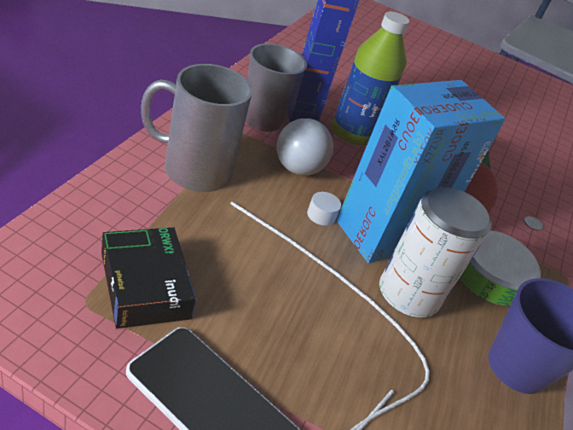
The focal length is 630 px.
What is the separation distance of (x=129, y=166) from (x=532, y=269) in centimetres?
44.9

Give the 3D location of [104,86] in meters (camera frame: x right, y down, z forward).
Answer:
(-0.671, -0.473, 2.295)

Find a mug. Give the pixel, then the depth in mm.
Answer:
(202, 124), 635 mm

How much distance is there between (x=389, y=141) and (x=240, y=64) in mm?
379

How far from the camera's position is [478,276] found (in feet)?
2.18

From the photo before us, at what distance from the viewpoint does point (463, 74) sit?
1071 mm

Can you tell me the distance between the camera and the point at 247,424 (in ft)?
1.62

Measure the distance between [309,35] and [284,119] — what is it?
11.4 centimetres

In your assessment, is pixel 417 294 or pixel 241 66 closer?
pixel 417 294

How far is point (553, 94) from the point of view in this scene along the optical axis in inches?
43.23

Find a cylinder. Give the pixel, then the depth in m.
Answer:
(324, 208), 0.692 m

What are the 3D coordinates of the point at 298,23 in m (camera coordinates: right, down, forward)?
(0.021, -0.324, 1.068)

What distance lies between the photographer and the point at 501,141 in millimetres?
937

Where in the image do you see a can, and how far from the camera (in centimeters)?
(434,251), 57.2 centimeters

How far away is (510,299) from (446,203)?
0.16m

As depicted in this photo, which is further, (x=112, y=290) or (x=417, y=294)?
(x=417, y=294)

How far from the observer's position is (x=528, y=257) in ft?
2.27

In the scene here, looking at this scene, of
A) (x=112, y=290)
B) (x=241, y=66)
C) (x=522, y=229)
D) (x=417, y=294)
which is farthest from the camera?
(x=241, y=66)

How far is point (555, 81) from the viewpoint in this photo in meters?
1.14

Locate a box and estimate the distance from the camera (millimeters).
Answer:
(147,277), 549 millimeters

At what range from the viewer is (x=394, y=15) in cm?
75.5
